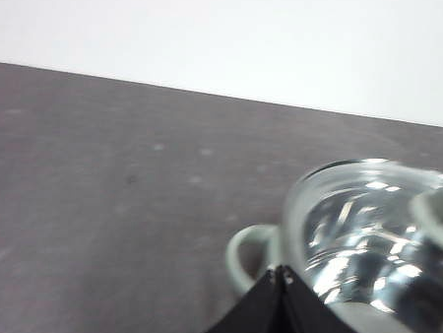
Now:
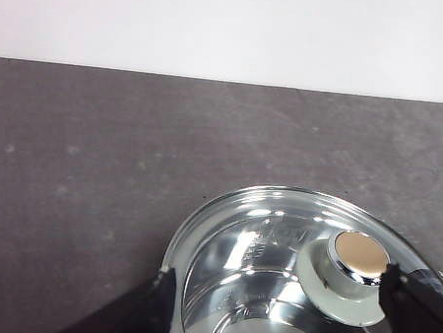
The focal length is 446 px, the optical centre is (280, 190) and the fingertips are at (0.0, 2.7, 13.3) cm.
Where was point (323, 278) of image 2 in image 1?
[440, 216]
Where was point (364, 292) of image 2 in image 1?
out of view
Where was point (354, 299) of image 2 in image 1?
out of view
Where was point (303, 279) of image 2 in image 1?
[420, 219]
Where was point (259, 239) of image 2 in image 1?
[369, 217]
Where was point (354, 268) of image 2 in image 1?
out of view
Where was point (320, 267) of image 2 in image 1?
[437, 208]
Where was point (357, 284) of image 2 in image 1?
out of view
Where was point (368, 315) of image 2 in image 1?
out of view
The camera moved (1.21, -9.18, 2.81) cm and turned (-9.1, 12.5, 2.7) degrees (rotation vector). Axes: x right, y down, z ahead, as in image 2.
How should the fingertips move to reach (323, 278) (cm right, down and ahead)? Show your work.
Same point in image 1: (440, 216)
Lens distortion: small
With the camera's turn undone = (440, 216) rotated by (9.1, -12.5, -2.7) degrees = (336, 140)
Disparity in y = 140 - 278 = -138 px
Pixels from centre = 140 - 190 = -50 px
Depth = (focal length · move down - pixels from centre · move ahead) / disparity = (446 · (-9.18) - (-50) · 2.81) / (-138) = (-4094.28 - (-140.5)) / (-138) = -3953.78 / (-138) = 28.7 cm
Right of the camera = (x - centre x) · depth / focal length = (323 - 280) · 28.7 / 446 = 2.8 cm
Down from the camera = (y - centre y) · depth / focal length = (278 - 190) · 28.7 / 446 = 5.7 cm
From the fingertips = (right, down, depth) - fingertips = (2.8, 5.7, 28.7) - (0.0, 2.7, 13.3) = (2.8, 3.0, 15.4) cm
Would the fingertips close on that exact spot? no
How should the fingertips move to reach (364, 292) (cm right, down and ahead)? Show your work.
Same point in image 1: out of view, so can't triangulate
Depth ≈ 27.6 cm
Right of the camera = (x - centre x) · depth / focal length = (364 - 280) · 27.6 / 446 = 5.2 cm
Down from the camera = (y - centre y) · depth / focal length = (292 - 190) · 27.6 / 446 = 6.3 cm
From the fingertips = (right, down, depth) - fingertips = (5.2, 6.3, 27.6) - (0.0, 2.7, 13.3) = (5.2, 3.6, 14.3) cm
Would the fingertips close on that exact spot? no
